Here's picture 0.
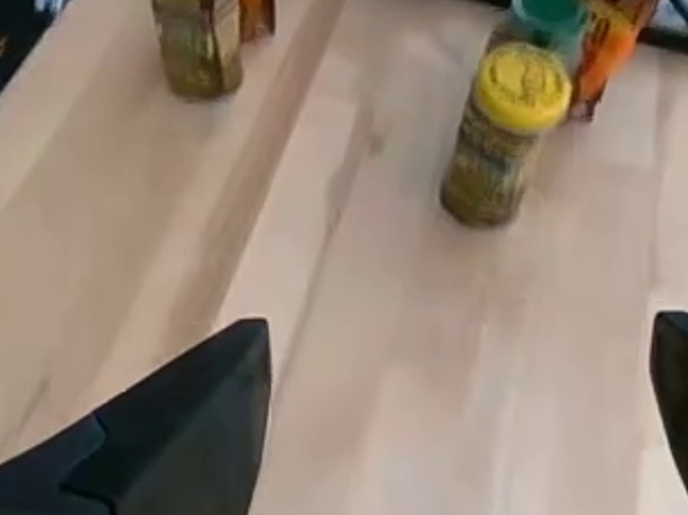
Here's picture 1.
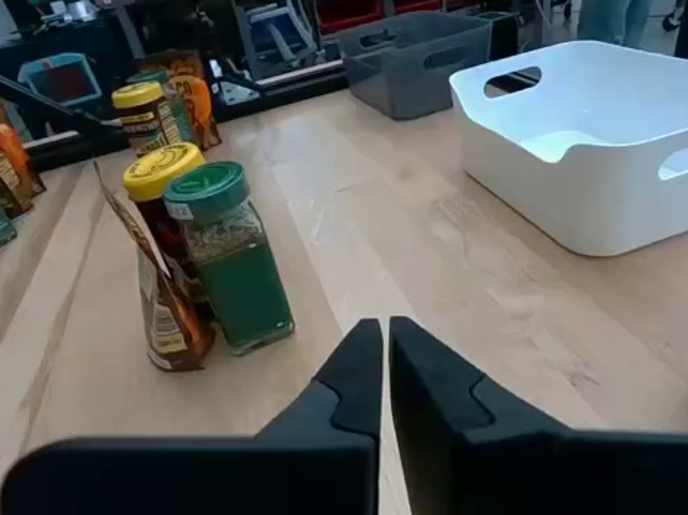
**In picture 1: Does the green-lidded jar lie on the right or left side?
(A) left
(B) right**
(A) left

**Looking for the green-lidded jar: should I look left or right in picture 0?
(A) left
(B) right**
(B) right

